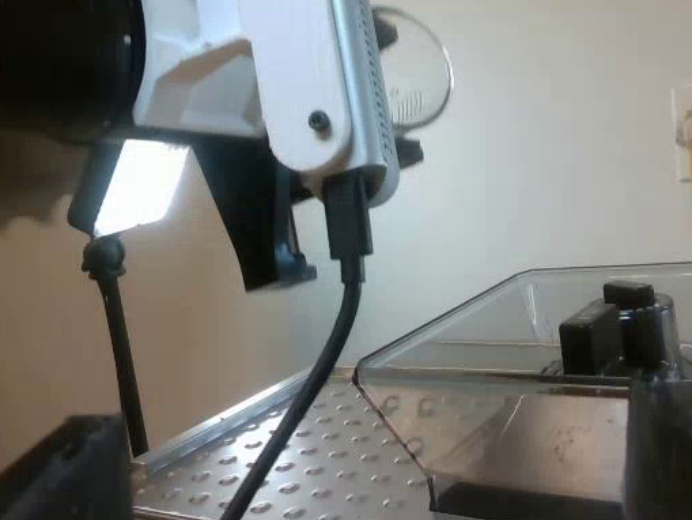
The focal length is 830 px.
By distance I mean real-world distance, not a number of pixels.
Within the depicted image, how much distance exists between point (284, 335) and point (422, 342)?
104.4 centimetres

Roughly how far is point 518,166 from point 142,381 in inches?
33.80

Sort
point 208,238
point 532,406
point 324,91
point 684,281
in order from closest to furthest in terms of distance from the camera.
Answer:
point 324,91 → point 532,406 → point 684,281 → point 208,238

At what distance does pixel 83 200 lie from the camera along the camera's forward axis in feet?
2.870

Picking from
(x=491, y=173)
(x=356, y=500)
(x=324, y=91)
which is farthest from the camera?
(x=491, y=173)

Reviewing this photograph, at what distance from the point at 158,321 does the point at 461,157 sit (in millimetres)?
683

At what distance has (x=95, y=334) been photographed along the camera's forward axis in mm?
1697

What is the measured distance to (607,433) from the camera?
0.855 ft

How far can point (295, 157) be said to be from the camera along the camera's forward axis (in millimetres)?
225

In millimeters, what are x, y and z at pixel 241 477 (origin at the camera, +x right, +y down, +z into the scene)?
(-46, 96, 367)

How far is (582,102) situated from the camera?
105.9 centimetres

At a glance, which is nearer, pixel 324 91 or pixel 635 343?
pixel 324 91

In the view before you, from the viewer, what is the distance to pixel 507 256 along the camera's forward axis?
115.7 centimetres

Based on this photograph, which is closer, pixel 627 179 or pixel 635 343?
pixel 635 343

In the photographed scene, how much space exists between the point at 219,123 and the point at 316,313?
107.1cm

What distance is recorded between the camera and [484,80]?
44.34 inches

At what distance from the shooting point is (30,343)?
181.7 cm

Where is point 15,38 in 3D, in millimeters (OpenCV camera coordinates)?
(-95, -64, 244)

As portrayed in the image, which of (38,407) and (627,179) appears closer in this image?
(627,179)

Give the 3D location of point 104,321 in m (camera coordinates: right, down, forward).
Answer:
(-0.484, 0.124, 1.682)

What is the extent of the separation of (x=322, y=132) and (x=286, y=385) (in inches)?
11.18

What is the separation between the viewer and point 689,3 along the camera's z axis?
3.185ft

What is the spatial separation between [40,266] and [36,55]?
1.592 metres
